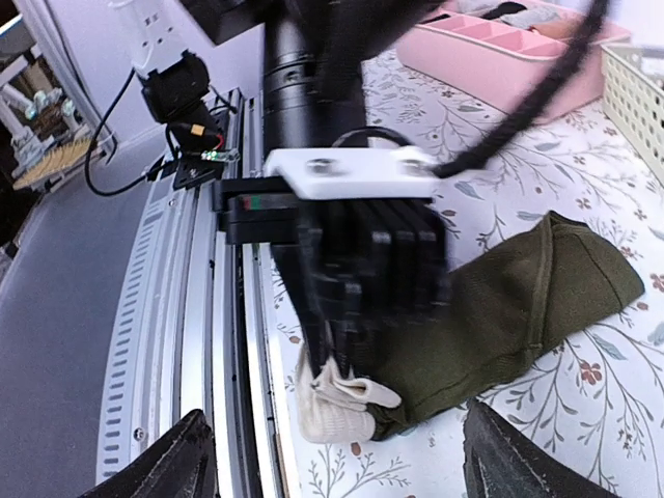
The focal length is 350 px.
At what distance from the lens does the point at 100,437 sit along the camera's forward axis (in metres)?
0.215

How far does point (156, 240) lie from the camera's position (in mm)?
363

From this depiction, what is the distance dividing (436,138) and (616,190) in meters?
0.190

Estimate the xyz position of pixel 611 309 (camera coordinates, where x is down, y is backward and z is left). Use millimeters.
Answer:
(40, -174, -176)

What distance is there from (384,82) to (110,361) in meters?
0.488

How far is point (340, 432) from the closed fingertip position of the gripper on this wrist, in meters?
0.080

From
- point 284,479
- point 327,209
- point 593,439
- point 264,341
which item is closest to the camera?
point 327,209

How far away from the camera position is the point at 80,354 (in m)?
0.281

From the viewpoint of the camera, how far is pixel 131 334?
280 millimetres

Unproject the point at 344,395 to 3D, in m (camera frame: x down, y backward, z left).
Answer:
(0.073, -0.163, -0.006)

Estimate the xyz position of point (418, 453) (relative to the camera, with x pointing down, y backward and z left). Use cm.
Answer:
(11.4, -16.8, -4.7)

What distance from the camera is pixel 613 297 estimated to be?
175 millimetres

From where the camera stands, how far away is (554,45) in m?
0.314

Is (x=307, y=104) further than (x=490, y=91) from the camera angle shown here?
No

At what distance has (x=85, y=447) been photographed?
21.1cm

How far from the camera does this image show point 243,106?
563mm

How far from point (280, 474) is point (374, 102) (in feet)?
1.393

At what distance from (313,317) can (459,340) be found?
0.276 feet

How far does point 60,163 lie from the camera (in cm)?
57.7

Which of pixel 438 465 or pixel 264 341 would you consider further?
pixel 264 341

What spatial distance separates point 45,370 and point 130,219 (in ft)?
0.732

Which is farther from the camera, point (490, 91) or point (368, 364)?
point (490, 91)

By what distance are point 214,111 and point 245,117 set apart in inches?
4.33

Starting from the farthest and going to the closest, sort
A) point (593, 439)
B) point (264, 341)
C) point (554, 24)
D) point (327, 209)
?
point (554, 24) > point (264, 341) > point (593, 439) > point (327, 209)

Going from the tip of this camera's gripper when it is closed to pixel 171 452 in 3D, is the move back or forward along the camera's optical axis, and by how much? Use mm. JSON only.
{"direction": "back", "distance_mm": 26}

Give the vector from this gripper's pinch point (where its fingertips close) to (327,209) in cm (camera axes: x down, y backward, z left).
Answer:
(-6.1, 1.3, 0.3)

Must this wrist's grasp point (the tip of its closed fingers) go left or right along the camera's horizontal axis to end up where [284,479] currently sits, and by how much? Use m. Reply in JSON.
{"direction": "left", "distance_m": 0.033}
